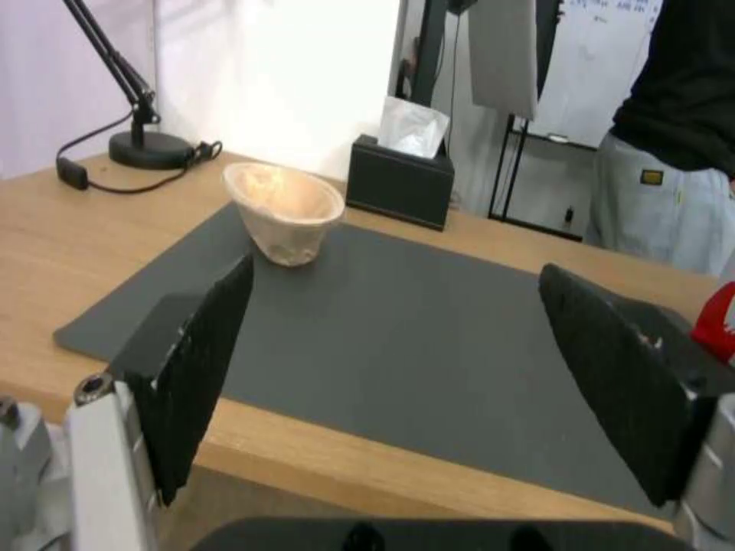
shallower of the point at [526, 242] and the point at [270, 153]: point at [526, 242]
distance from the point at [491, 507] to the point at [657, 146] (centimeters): 115.6
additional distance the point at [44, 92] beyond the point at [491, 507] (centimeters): 60.0
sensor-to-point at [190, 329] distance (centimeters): 9.3
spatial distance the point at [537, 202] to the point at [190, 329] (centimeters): 327.6
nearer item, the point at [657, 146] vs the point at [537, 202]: point at [657, 146]
